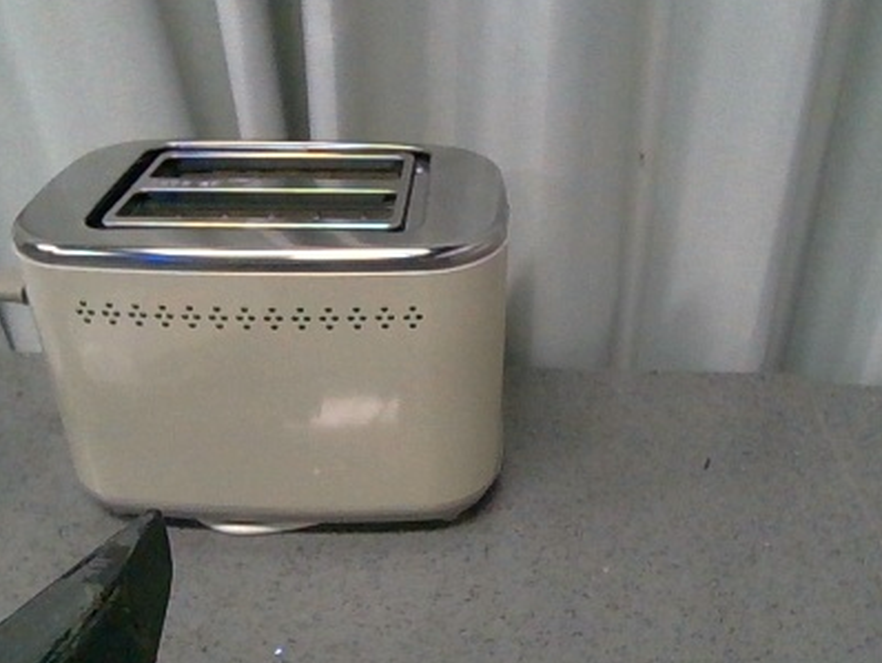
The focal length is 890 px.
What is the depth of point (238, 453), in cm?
46.9
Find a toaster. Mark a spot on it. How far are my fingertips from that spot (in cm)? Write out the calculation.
Where the fingertips would meet: at (511, 535), depth ~ 10.0 cm
Toaster: at (271, 315), depth ~ 42.3 cm
Forward = object depth - fingertip depth = 42.3 - 10.0 = 32.3 cm
Right of the fingertips ~ -9.0 cm
Down from the fingertips ~ -3.3 cm
Total distance = sqrt(forward**2 + right**2 + down**2) = sqrt(32.3**2 + (-9.0)**2 + (-3.3)**2) = 33.7 cm
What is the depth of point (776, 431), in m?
0.592
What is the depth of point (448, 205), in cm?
45.4
